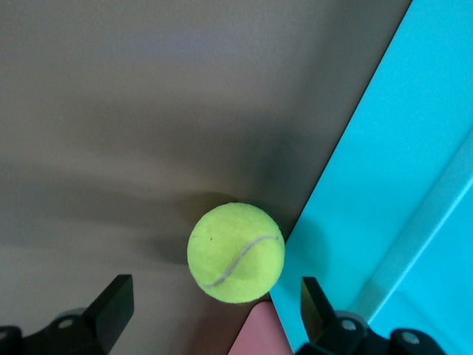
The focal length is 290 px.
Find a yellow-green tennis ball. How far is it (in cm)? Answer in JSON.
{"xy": [235, 247], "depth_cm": 16.9}
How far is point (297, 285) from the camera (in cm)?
22.4
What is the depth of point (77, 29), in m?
0.14
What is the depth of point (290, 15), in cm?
16.9
